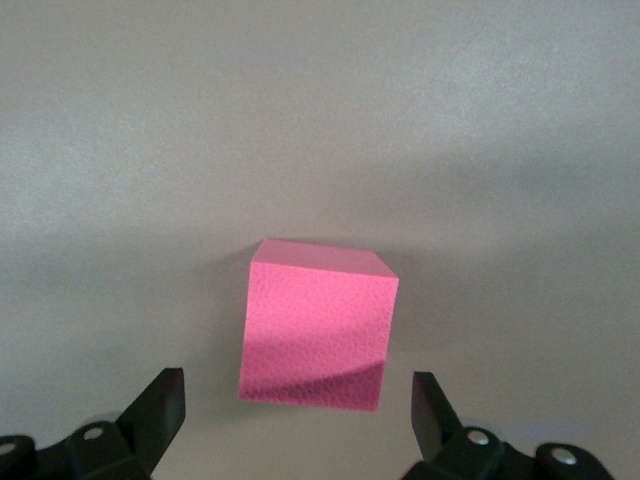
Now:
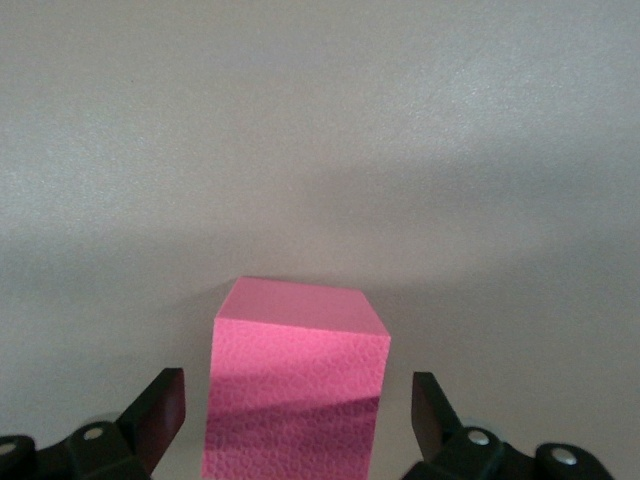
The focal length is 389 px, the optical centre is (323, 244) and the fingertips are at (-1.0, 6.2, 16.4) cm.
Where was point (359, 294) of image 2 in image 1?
[371, 253]
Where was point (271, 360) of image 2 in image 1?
[297, 298]
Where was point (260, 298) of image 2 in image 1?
[285, 252]
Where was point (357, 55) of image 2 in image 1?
[368, 40]
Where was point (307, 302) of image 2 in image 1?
[326, 256]
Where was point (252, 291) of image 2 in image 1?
[278, 248]
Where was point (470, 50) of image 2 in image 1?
[470, 34]
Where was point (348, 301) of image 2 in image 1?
[361, 257]
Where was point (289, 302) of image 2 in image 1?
[310, 256]
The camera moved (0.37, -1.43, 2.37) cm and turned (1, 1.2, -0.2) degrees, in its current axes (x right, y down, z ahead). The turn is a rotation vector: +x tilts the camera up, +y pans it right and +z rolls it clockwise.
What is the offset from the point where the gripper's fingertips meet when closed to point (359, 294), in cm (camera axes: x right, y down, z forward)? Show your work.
Match in image 1: (371, 253)
Lens distortion: small
With the camera's turn undone = (371, 253) rotated by (-1, -1.2, 0.2) degrees = (363, 260)
Shift in y = 260 − 294 = -34 px
Pixels from centre = 260 − 244 = 16 px
Depth = (focal length × move down − pixels from centre × move ahead) ÷ shift = (389 × (-1.43) − 16 × 2.37) ÷ (-34) = (-556.27 − 37.92) ÷ (-34) = -594.19 ÷ (-34) = 17.5 cm
Right of the camera = (x − centre x) × depth ÷ focal length = (359 − 323) × 17.5 ÷ 389 = 1.6 cm
Down from the camera = (y − centre y) × depth ÷ focal length = (294 − 244) × 17.5 ÷ 389 = 2.2 cm
From the fingertips = (right, down, depth) − fingertips = (1.6, 2.2, 17.5) − (-1.0, 6.2, 16.4) = (2.6, -4.0, 1.1) cm
Between the fingers? no
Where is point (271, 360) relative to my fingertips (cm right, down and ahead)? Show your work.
Match in image 1: (297, 298)
Lens distortion: small
With the camera's turn undone = (297, 298) rotated by (-1, -1.2, 0.2) degrees = (289, 305)
Shift in y = 305 − 360 = -55 px
Pixels from centre = 305 − 244 = 61 px
Depth = (focal length × move down − pixels from centre × move ahead) ÷ shift = (389 × (-1.43) − 61 × 2.37) ÷ (-55) = (-556.27 − 144.57) ÷ (-55) = -700.84 ÷ (-55) = 12.7 cm
Right of the camera = (x − centre x) × depth ÷ focal length = (271 − 323) × 12.7 ÷ 389 = -1.7 cm
Down from the camera = (y − centre y) × depth ÷ focal length = (360 − 244) × 12.7 ÷ 389 = 3.8 cm
From the fingertips = (right, down, depth) − fingertips = (-1.7, 3.8, 12.7) − (-1.0, 6.2, 16.4) = (-0.7, -2.4, -3.7) cm
Between the fingers? no
